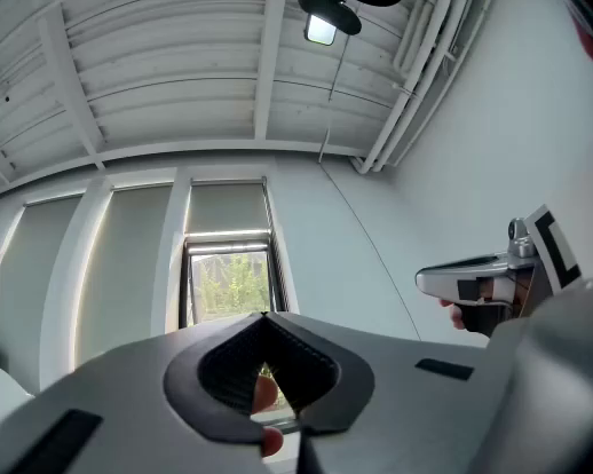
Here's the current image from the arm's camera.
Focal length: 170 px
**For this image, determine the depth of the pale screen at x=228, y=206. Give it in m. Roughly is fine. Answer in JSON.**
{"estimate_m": 1.4}

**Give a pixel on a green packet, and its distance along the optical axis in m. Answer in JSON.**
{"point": null, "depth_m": null}

